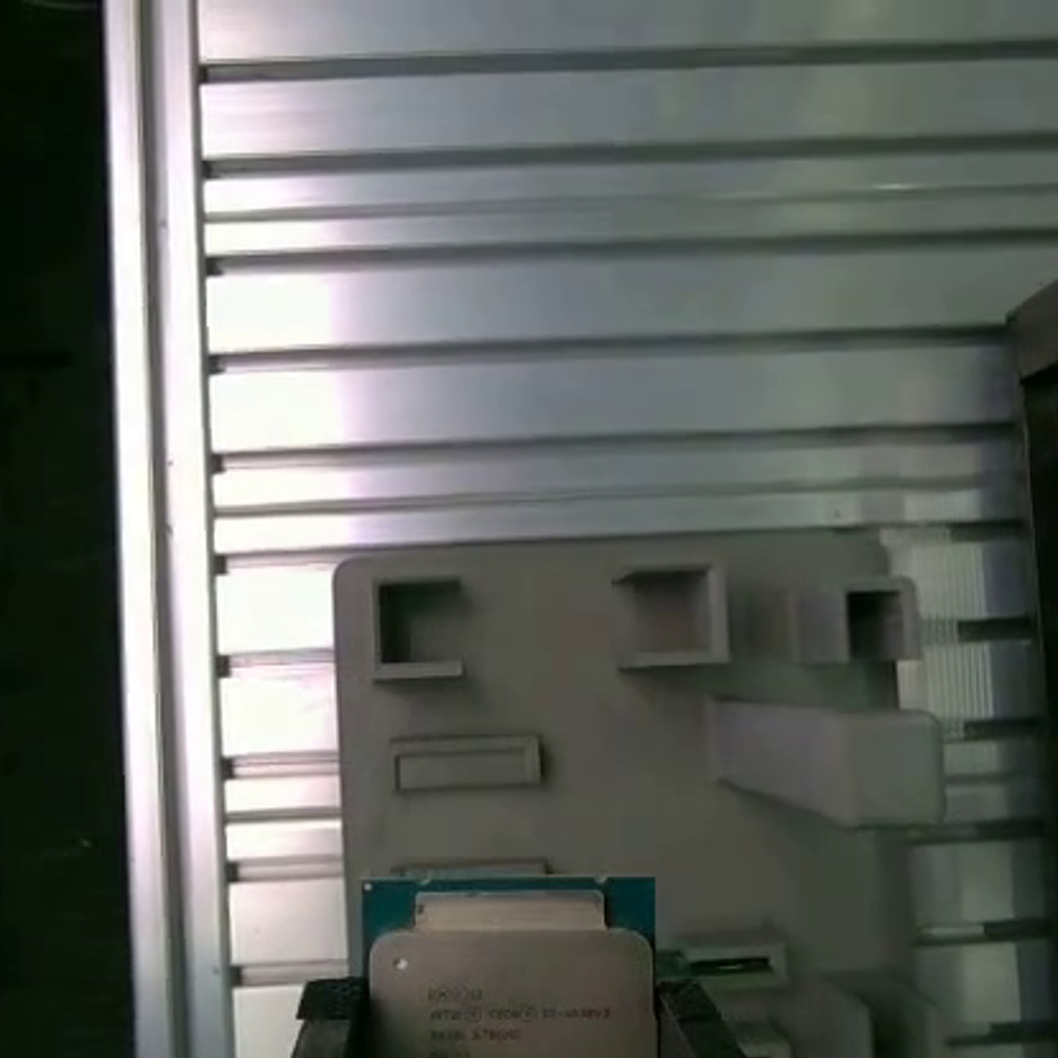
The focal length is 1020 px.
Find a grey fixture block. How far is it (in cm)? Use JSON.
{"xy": [855, 766], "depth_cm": 25.1}
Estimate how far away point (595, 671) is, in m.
0.39
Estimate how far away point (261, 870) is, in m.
0.39
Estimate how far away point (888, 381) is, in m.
0.41
